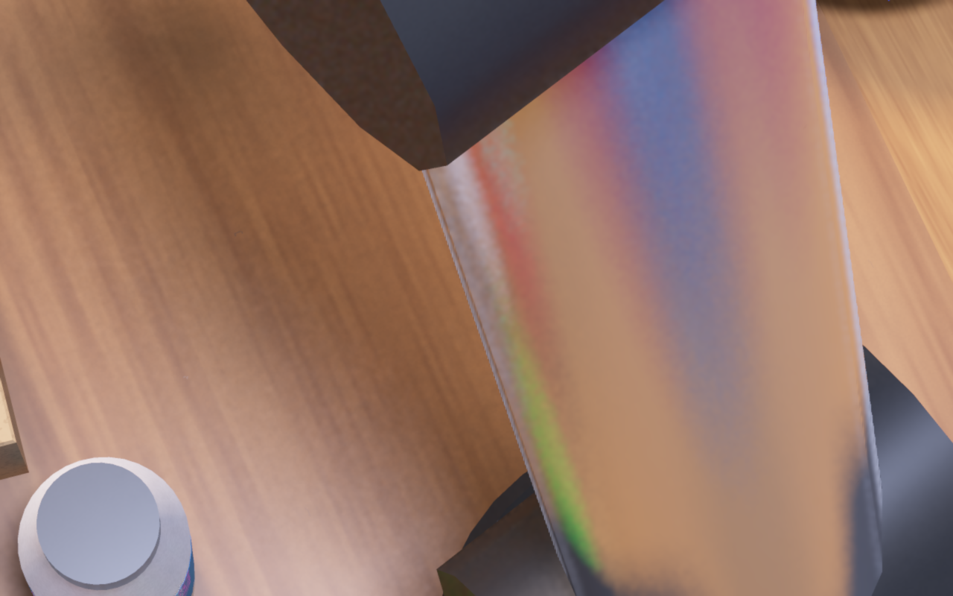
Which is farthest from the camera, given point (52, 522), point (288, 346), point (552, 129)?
point (288, 346)

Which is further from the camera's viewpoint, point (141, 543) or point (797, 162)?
point (141, 543)

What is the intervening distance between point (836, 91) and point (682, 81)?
19.38 inches

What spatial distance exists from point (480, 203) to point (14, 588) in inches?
17.09

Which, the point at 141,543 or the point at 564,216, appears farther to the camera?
the point at 141,543

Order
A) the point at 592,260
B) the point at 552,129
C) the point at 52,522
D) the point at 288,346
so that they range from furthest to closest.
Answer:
1. the point at 288,346
2. the point at 52,522
3. the point at 592,260
4. the point at 552,129

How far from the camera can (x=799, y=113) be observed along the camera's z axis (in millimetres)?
606

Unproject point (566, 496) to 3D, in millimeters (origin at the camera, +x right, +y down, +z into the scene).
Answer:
(18, 39, 721)

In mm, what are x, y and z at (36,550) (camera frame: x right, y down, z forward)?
(-110, 63, 910)

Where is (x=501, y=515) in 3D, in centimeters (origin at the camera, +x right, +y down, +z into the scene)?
(0.7, 5.9, 98.5)

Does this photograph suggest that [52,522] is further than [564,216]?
Yes

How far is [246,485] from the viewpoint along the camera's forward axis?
101.7cm

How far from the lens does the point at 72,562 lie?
2.906ft

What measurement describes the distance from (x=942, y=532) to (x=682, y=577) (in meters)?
0.092

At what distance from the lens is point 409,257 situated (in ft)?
3.388

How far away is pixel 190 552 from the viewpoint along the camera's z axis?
93.3 centimetres

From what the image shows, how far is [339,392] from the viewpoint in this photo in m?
1.024

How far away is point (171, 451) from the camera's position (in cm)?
101.8

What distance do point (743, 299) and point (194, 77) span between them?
42.8 centimetres

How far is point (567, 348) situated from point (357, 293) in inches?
15.28

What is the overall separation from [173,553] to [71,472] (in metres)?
0.041

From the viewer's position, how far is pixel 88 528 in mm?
887

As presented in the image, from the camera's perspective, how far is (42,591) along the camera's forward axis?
0.917 m
